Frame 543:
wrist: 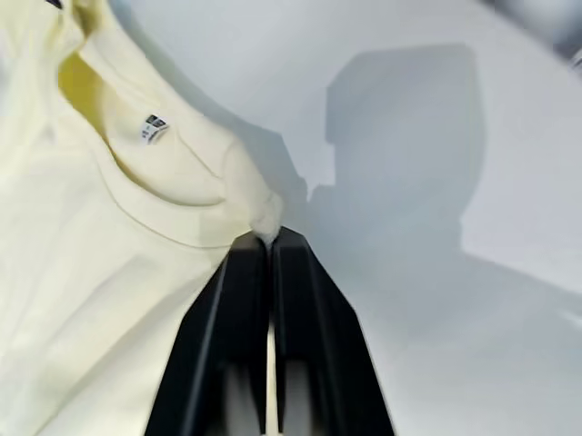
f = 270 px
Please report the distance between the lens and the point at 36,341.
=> 15.9 cm
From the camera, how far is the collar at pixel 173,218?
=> 12.1 cm
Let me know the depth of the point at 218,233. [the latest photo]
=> 11.2 cm
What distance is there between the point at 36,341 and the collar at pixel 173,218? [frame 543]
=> 12.6 cm
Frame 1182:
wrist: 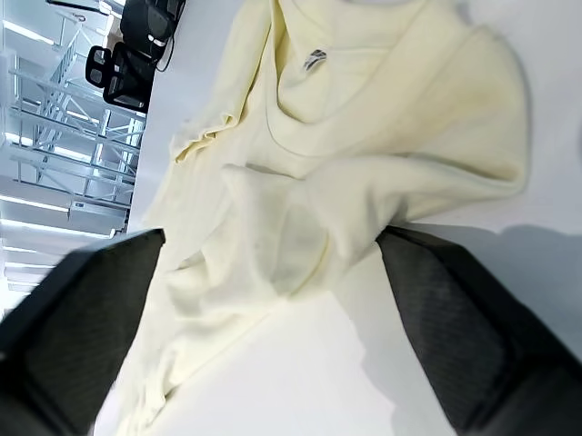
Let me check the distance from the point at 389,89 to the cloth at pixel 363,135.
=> 1.6 cm
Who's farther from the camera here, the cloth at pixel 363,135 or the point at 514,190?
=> the cloth at pixel 363,135
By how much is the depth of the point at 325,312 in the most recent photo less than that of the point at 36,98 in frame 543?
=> 5.6 cm
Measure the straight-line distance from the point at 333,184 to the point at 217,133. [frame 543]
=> 5.5 cm
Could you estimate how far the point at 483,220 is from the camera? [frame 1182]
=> 8.1 cm
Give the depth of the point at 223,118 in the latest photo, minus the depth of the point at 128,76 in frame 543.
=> 6.8 cm
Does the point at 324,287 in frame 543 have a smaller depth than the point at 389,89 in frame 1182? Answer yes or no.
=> yes
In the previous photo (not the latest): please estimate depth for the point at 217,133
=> 11.8 cm
